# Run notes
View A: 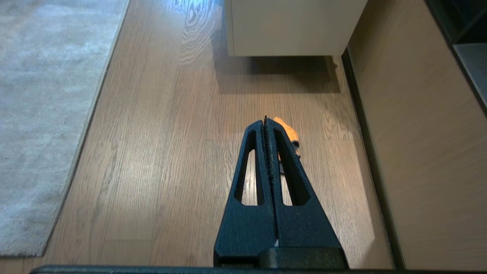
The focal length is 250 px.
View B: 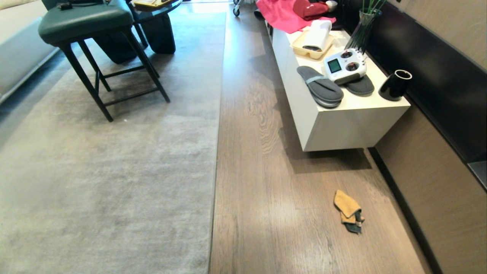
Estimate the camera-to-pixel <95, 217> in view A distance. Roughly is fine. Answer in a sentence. The camera sees pixel <95, 217> in view A at a depth of 68 cm.
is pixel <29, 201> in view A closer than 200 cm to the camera yes
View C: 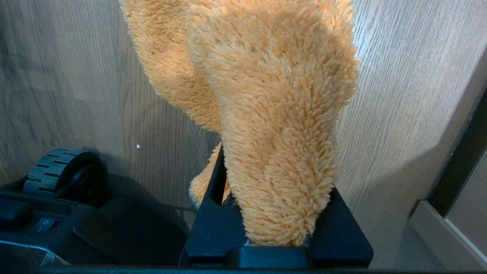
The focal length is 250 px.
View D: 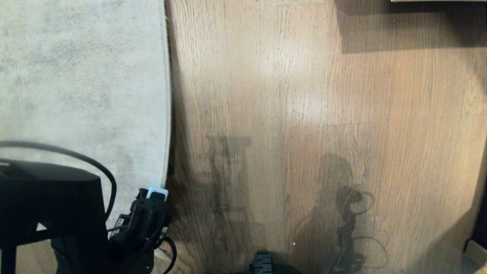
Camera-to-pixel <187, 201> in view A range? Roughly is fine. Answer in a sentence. Pixel <187, 201> in view A has a depth from the camera of 70 cm.
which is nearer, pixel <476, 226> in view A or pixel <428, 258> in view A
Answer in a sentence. Depth-wise, of pixel <476, 226> in view A and pixel <428, 258> in view A, the nearer is pixel <476, 226> in view A.
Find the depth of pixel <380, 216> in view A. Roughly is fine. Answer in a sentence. In camera coordinates, pixel <380, 216> in view A has a depth of 68 cm.
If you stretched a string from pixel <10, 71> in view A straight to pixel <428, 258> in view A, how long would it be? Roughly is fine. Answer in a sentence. The actual distance between pixel <10, 71> in view A and pixel <428, 258> in view A is close to 143 cm.
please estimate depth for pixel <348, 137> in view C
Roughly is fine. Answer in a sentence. Pixel <348, 137> in view C is at a depth of 46 cm.
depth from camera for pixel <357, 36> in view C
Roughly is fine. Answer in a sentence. The distance between the lens and pixel <357, 36> in view C is 40 cm.
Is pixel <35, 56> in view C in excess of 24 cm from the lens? yes
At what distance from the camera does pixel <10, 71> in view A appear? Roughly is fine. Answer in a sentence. Pixel <10, 71> in view A is at a depth of 92 cm.
